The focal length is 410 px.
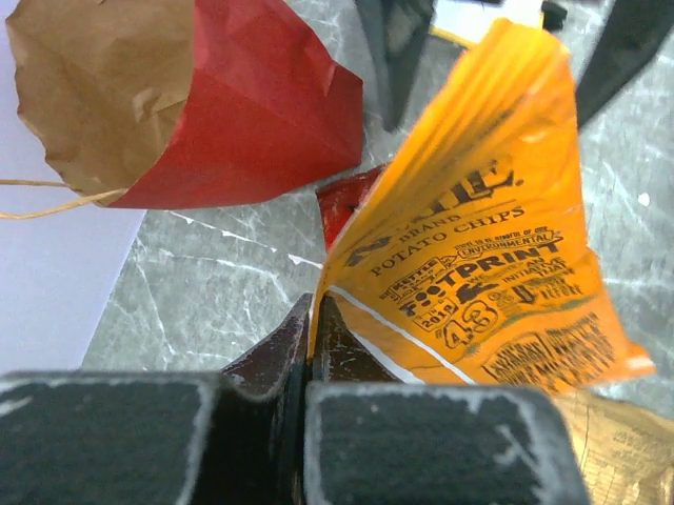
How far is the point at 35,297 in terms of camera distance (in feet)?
1.799

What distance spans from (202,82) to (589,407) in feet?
1.396

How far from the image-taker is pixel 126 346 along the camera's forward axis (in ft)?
1.977

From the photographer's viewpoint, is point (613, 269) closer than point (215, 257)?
Yes

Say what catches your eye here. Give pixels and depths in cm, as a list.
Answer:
- red paper bag [212, 105]: 32.6 cm

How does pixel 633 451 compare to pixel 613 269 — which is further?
pixel 613 269

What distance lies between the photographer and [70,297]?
0.594 metres

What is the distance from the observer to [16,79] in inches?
15.82

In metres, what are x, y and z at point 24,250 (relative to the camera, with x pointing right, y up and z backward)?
(-0.398, 0.006, -0.521)

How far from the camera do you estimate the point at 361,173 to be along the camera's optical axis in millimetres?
525

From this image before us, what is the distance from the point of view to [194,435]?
0.035 m

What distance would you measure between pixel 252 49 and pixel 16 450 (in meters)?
0.402

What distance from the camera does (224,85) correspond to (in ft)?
1.085

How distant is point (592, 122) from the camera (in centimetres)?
44.2

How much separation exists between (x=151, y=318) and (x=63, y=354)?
14.8 centimetres

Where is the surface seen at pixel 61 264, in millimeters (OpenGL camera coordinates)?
(-383, -13, -569)

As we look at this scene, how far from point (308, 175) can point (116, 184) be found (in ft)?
0.696

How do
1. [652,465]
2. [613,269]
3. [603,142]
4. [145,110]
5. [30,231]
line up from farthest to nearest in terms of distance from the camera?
[145,110]
[30,231]
[603,142]
[613,269]
[652,465]
